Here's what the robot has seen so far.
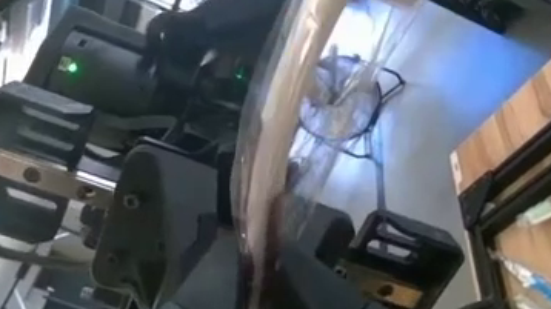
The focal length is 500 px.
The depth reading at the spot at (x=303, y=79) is 9 centimetres.
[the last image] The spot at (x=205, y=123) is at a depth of 21 centimetres.
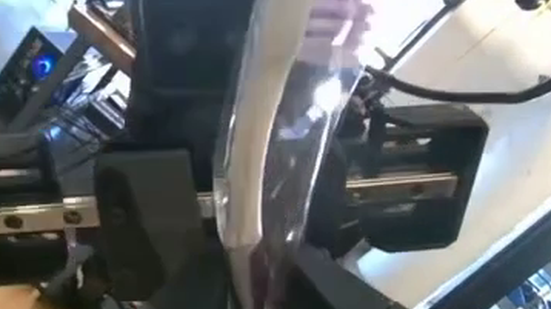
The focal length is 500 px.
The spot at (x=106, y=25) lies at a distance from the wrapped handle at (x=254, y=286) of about 192 centimetres.
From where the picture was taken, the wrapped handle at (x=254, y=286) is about 10 centimetres away.
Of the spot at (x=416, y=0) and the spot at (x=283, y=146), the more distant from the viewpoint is the spot at (x=416, y=0).
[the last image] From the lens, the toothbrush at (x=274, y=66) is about 8 centimetres away.
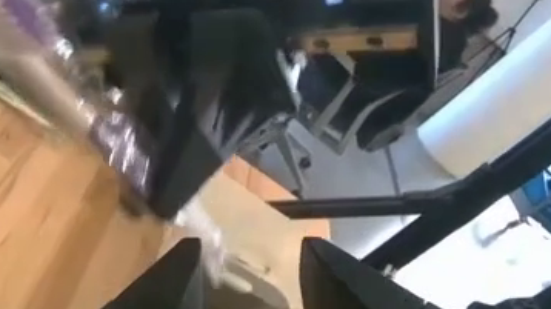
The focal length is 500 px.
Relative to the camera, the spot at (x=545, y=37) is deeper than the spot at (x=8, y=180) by 383 centimetres.
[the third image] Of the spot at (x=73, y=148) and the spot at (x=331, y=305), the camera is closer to the spot at (x=331, y=305).
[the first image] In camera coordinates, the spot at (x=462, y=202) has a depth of 71 centimetres.
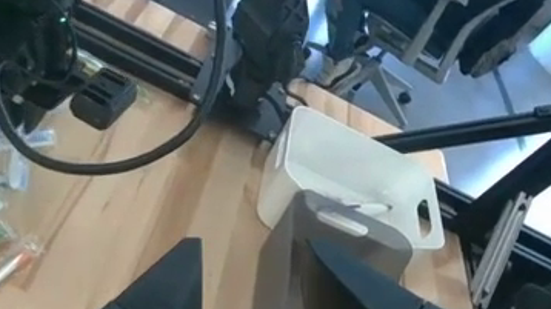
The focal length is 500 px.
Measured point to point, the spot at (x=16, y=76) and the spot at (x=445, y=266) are 56 centimetres apart.
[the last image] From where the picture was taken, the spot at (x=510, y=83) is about 381 centimetres away.
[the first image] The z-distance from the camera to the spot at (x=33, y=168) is 17 centimetres.
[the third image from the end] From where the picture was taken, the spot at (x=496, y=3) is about 455 centimetres away.
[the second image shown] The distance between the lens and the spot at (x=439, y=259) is 461 centimetres.
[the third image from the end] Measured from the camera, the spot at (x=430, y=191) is 19 centimetres away.
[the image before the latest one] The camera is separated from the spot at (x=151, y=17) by 20 centimetres.
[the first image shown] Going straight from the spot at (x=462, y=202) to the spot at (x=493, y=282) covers 13 centimetres.
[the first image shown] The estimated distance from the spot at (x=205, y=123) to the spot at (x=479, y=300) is 52 centimetres.
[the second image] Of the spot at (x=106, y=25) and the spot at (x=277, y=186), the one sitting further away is the spot at (x=106, y=25).
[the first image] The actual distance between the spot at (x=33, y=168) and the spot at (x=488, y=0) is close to 245 centimetres.
